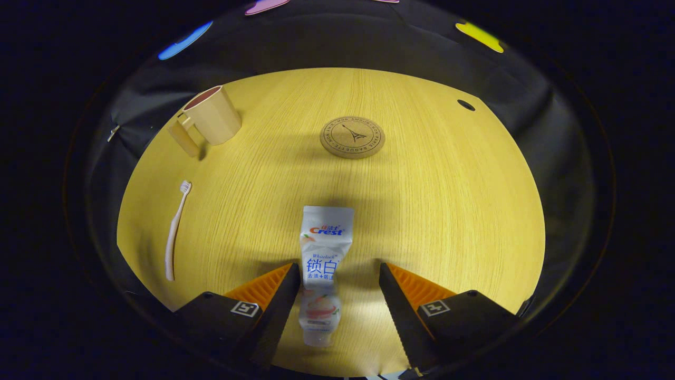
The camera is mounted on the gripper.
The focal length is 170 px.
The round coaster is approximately 9.2 cm in width.
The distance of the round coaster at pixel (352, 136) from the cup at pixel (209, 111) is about 22.2 cm.
